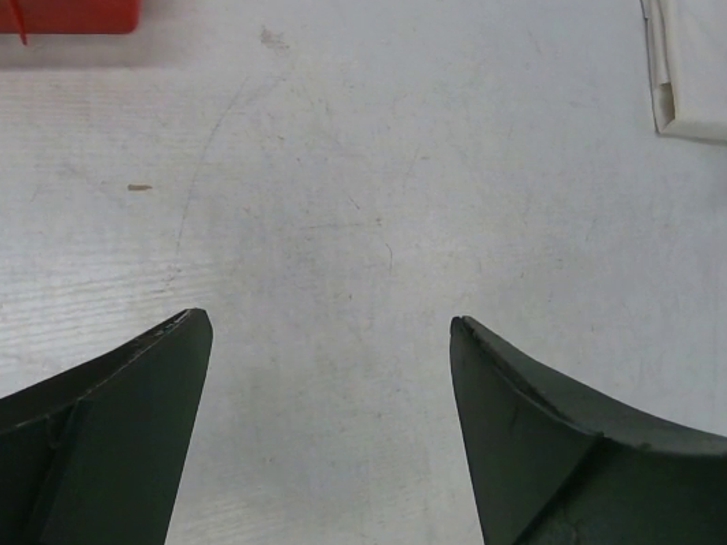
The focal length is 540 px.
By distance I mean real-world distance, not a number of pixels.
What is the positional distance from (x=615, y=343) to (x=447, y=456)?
0.546 ft

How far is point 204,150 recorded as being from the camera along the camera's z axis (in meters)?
0.31

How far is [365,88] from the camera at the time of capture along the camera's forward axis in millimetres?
361

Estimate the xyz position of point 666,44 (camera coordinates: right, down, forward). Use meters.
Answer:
(0.263, -0.199, 0.469)

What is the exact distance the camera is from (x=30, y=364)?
26.2 centimetres

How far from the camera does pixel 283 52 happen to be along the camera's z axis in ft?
1.12

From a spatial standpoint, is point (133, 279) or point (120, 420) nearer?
point (120, 420)

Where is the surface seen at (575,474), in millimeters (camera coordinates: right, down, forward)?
(27, 26, 70)

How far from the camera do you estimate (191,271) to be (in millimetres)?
300

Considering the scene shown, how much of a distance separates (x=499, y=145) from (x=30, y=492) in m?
0.38

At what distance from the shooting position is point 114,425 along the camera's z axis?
90mm

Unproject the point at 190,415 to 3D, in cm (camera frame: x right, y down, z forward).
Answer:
(-4.4, 3.6, 13.5)

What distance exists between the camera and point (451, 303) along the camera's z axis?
36.2 cm

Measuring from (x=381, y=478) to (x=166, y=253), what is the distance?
0.18 meters

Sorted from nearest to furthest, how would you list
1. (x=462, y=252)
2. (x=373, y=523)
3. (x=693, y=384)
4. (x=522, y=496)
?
(x=522, y=496)
(x=373, y=523)
(x=462, y=252)
(x=693, y=384)

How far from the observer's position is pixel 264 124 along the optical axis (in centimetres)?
32.9

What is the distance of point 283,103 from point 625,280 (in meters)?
0.29

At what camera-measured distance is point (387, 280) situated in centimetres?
34.6

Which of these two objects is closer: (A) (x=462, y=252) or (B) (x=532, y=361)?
(B) (x=532, y=361)

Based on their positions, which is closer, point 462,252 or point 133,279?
point 133,279

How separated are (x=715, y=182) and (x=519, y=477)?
50.3cm

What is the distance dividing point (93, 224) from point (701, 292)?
46.6cm

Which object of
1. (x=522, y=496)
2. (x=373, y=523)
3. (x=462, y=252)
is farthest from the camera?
(x=462, y=252)
